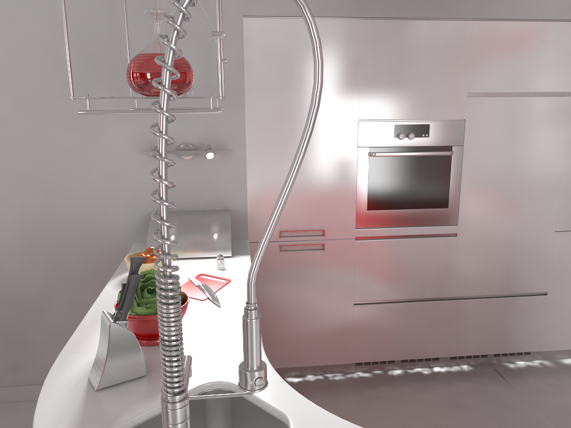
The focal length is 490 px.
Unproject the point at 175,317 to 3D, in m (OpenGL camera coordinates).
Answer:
(-0.16, -0.15, -0.70)

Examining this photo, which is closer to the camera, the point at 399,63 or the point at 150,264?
the point at 150,264

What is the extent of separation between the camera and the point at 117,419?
1.17 meters

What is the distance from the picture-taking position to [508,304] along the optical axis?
2.98m

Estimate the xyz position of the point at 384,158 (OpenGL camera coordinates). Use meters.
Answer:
(0.54, 0.30, -2.70)

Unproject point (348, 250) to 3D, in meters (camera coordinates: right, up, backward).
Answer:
(0.36, -0.21, -2.79)

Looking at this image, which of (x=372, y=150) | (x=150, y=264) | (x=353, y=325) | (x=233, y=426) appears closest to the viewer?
(x=233, y=426)

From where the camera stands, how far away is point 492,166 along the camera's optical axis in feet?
9.11

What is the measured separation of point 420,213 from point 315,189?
2.03 ft

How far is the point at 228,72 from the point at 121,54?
20.8 inches

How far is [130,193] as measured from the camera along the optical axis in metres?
2.59

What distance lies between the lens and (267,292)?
2789mm

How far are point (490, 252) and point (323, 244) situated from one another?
1.00 m

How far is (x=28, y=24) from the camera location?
2362 millimetres

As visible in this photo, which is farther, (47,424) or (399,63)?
(399,63)

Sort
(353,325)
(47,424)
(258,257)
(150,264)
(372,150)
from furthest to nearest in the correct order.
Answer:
(353,325) → (372,150) → (150,264) → (47,424) → (258,257)

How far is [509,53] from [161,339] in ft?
8.52

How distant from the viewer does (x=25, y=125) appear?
2457mm

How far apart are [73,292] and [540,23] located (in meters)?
2.88

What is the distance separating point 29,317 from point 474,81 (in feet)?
8.92

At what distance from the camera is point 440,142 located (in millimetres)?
2715

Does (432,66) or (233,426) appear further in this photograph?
(432,66)

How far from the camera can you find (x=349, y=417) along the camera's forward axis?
259cm
